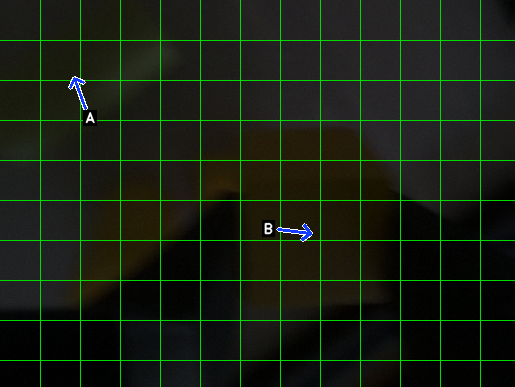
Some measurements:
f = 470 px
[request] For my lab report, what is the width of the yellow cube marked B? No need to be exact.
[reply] 3 cm
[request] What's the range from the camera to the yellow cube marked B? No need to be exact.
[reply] 9 cm
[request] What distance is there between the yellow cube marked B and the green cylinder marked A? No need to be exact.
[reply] 9 cm
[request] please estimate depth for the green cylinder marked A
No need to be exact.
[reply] 14 cm
